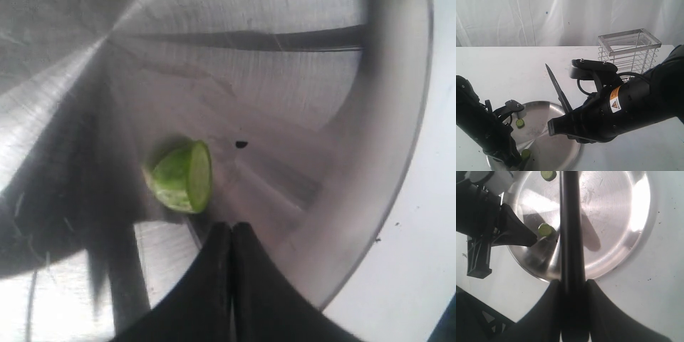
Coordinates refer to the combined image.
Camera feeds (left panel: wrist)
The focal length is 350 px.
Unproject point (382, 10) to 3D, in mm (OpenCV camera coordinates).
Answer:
(70, -65, 159)

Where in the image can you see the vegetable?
(183, 177)

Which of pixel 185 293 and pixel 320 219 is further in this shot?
pixel 320 219

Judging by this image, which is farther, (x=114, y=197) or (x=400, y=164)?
(x=400, y=164)

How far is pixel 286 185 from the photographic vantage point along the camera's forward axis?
0.492ft

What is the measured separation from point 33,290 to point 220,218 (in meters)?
0.068

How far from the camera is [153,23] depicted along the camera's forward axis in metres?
0.121

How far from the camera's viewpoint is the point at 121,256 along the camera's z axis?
12.4 cm

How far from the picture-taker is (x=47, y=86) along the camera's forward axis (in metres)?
0.110

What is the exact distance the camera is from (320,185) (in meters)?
0.158

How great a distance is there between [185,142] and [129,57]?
0.035 m

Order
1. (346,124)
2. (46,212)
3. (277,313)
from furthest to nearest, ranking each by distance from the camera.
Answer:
1. (346,124)
2. (46,212)
3. (277,313)

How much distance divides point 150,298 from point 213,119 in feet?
0.230

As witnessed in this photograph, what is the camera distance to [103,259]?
122 millimetres

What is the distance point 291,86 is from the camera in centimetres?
14.5

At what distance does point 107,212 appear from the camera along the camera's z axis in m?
0.121

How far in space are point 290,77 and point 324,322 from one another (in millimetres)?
102

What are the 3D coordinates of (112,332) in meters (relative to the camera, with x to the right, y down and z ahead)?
(-0.040, 0.062, 0.124)
